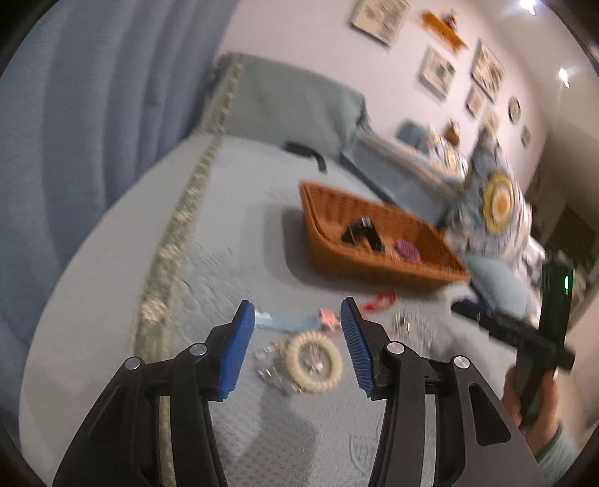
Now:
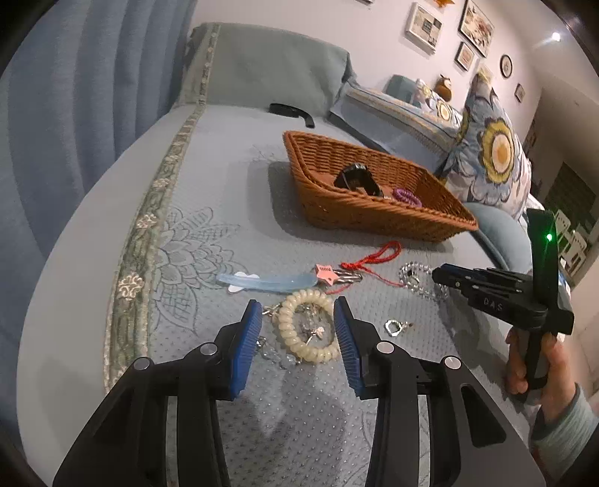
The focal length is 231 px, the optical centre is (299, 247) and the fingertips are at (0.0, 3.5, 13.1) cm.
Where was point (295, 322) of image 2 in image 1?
[299, 358]
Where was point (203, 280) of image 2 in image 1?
[220, 314]
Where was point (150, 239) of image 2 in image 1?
[174, 270]
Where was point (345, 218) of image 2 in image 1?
[349, 270]
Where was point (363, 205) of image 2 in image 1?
[365, 263]
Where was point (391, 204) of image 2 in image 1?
[391, 259]
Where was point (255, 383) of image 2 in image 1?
[262, 405]
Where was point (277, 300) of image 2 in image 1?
[285, 338]
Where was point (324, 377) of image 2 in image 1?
[320, 404]
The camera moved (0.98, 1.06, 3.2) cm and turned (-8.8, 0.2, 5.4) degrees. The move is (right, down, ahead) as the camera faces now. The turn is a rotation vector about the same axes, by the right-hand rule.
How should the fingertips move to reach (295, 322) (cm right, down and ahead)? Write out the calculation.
In image 1: (299, 358)
Lens distortion: too large to triangulate
Estimated depth: about 16.7 cm
Right of the camera: about -0.3 cm
Down from the camera: about 5.6 cm
Offset = (right, down, depth) - fingertips = (-0.3, 5.6, 16.7) - (0.0, 3.5, 13.1) = (-0.3, 2.1, 3.6) cm
Is that point where the fingertips would close? no
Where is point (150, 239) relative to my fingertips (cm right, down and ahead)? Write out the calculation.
In image 1: (174, 270)
Lens distortion: too large to triangulate
Estimated depth: about 19.2 cm
Right of the camera: about -14.6 cm
Down from the camera: about -0.8 cm
Offset = (right, down, depth) - fingertips = (-14.6, -0.8, 19.2) - (0.0, 3.5, 13.1) = (-14.6, -4.3, 6.1) cm
Is that point where the fingertips would close? no
